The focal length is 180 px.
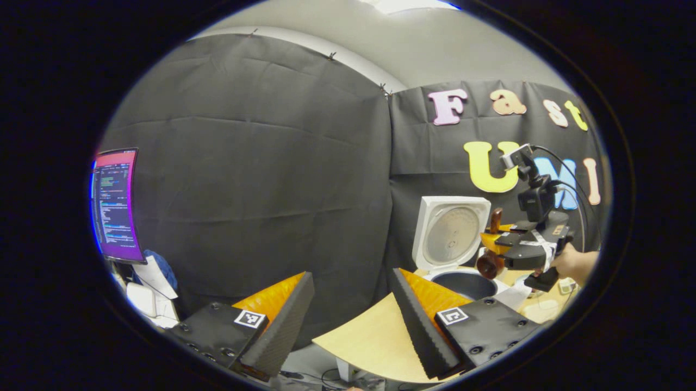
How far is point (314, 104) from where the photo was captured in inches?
28.59

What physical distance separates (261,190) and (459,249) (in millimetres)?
726

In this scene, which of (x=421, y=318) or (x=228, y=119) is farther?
(x=228, y=119)

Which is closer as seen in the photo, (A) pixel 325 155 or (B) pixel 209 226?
(B) pixel 209 226

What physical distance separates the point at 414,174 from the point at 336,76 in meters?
0.863

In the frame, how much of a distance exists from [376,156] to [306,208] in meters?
0.592

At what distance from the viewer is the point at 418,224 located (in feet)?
1.462

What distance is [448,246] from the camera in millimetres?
457

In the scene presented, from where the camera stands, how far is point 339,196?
0.871 m

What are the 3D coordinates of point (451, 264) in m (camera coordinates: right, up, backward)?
(0.338, -0.260, -0.467)

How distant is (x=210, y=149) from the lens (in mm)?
421

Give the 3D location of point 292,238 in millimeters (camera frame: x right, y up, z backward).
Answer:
(-242, -201, -687)

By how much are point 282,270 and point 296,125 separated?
0.713 meters

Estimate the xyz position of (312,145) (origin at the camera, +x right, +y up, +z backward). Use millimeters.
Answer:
(-167, 260, -742)

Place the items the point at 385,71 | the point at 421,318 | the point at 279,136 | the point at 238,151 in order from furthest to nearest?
the point at 385,71, the point at 279,136, the point at 238,151, the point at 421,318

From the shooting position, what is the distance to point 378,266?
42.24 inches

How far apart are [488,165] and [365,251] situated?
917 millimetres

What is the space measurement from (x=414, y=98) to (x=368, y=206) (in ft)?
3.207

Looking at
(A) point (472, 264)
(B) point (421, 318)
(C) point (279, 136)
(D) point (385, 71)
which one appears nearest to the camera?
(B) point (421, 318)

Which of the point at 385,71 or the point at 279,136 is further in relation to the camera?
the point at 385,71

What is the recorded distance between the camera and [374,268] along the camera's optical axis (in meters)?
1.049

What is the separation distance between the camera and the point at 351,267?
0.931 metres

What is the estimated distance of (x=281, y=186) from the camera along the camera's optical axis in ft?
2.111
